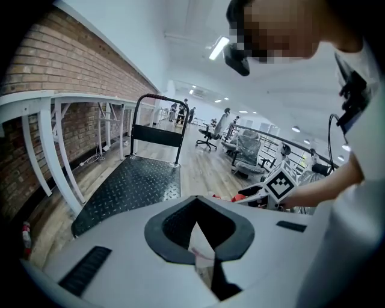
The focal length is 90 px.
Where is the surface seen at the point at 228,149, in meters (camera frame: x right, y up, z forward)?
(0.950, 0.091, 2.372)

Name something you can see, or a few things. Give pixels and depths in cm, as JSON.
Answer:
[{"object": "cart", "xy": [132, 184], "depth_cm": 59.4}]

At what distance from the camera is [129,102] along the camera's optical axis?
917mm

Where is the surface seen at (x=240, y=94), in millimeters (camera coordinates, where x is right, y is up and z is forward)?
(2162, 2643, 3436)

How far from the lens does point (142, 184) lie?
0.623 m

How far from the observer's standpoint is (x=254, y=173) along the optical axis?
1229 mm

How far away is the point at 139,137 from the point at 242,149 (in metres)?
1.734

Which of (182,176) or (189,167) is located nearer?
(182,176)

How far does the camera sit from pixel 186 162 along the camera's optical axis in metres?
1.503

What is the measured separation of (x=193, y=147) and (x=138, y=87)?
6.638 ft

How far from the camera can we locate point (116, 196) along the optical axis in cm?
45.1

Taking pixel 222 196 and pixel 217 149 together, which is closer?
pixel 222 196

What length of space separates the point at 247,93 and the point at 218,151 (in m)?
3.340

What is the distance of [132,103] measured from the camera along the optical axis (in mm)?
968

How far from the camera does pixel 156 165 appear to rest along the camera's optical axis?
2.895ft

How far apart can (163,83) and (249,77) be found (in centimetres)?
382.8

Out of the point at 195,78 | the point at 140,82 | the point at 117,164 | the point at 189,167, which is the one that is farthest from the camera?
the point at 195,78

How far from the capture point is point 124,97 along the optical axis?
1.338 meters
